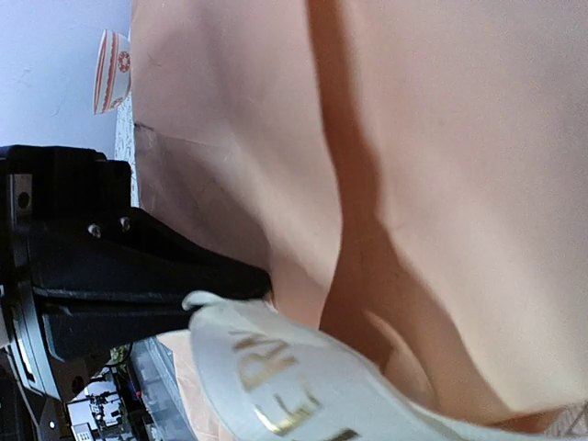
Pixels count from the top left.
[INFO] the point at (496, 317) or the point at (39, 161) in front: The point at (496, 317).
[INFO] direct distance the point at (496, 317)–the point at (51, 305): 13.6 cm.
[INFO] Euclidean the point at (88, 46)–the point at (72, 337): 64.8 cm.
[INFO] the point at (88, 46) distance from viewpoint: 47.0 cm.
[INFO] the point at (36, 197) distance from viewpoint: 9.0 cm.
